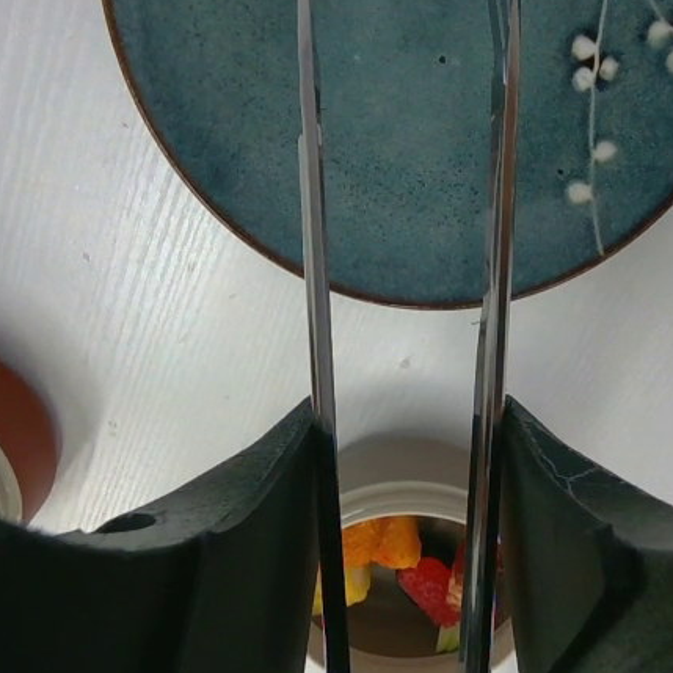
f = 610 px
Measured from the fingertips, the plate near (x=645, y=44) is 15.3 cm away.
